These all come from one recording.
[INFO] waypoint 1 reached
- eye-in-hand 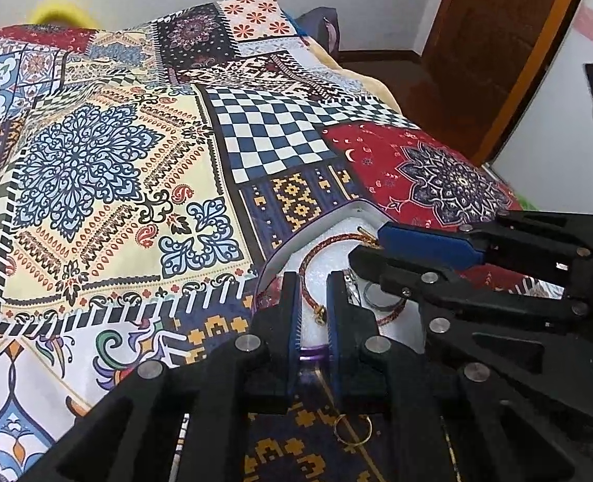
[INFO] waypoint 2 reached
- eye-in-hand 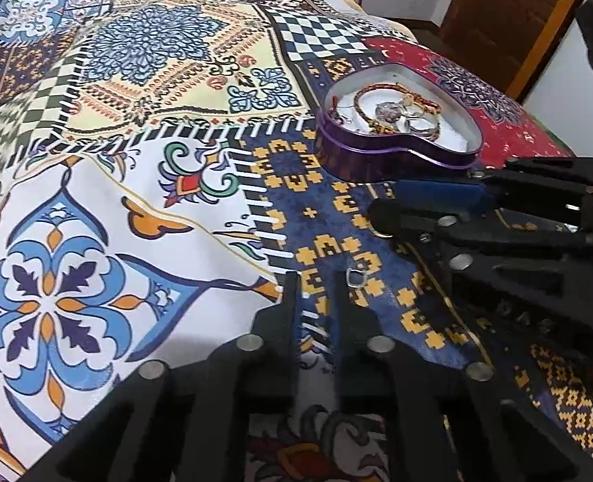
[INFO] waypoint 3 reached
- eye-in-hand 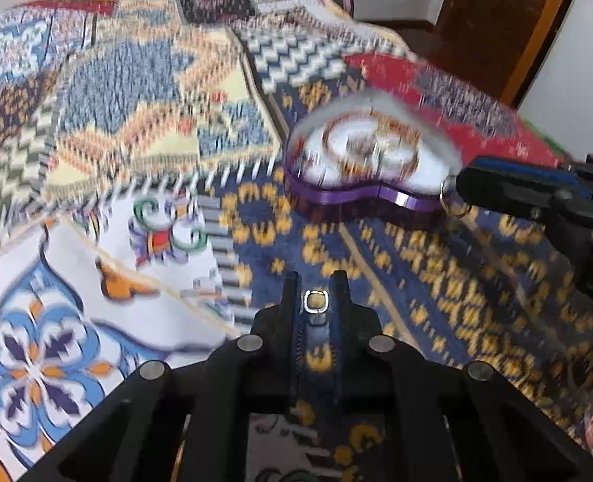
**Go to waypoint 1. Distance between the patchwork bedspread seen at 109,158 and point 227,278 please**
About 126 mm apart.

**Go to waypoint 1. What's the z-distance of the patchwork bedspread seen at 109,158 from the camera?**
The camera is 200 mm from the patchwork bedspread seen at 109,158.

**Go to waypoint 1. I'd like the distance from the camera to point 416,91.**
Depth: 1627 mm.

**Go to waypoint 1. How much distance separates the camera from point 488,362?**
Maybe 72 mm.

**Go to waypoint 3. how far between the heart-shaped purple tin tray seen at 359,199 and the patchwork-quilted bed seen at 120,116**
Straight line: 181 mm.

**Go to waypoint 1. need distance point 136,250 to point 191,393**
The distance is about 130 mm.

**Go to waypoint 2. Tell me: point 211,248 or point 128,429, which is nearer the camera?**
That's point 128,429.

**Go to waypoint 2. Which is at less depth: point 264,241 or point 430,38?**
point 264,241

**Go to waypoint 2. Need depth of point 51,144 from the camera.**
Maybe 138 mm.

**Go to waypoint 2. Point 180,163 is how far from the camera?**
It's roughly 164 mm from the lens.

